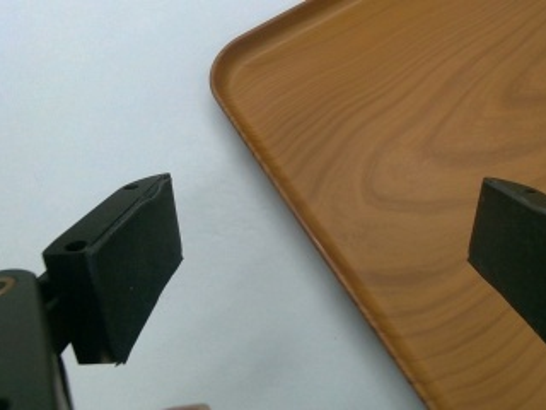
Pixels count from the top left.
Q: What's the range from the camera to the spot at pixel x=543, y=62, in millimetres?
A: 193
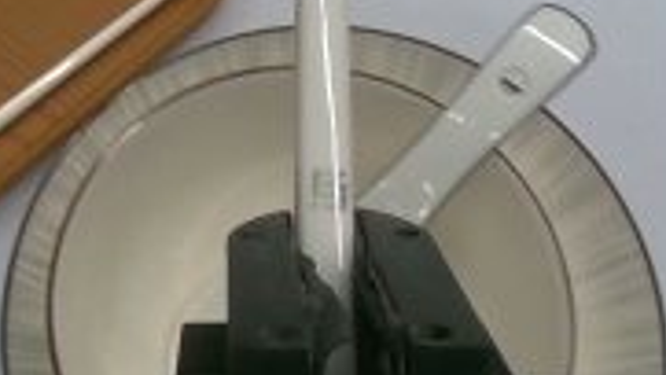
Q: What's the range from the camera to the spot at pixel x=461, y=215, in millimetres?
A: 210
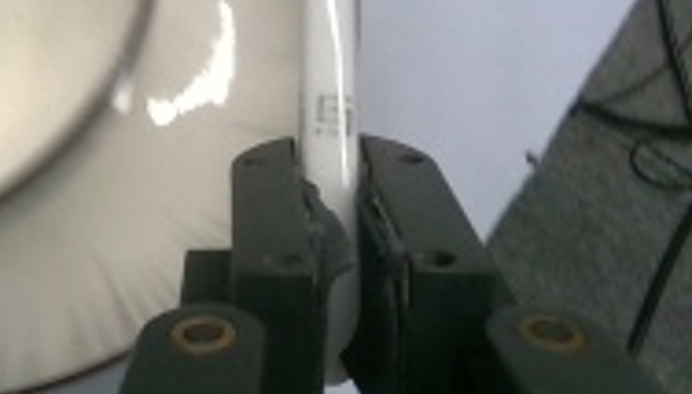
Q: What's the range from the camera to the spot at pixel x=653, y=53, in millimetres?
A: 1022
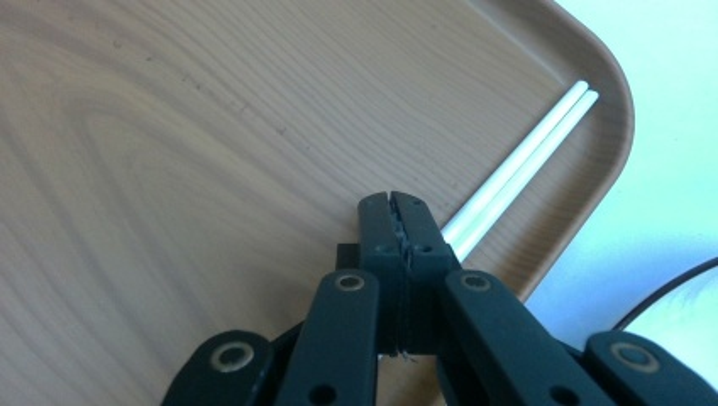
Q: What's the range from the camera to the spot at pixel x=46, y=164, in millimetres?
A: 110
